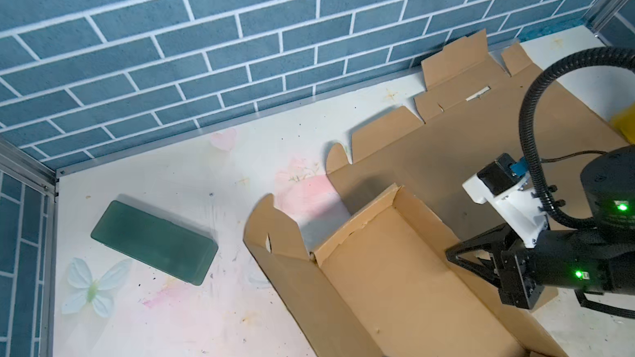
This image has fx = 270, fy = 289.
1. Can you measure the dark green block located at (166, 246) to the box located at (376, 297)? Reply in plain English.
Just about 13 inches.
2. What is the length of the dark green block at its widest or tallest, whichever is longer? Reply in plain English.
Probably 8 inches.
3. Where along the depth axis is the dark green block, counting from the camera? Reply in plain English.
It's about 17 inches away.
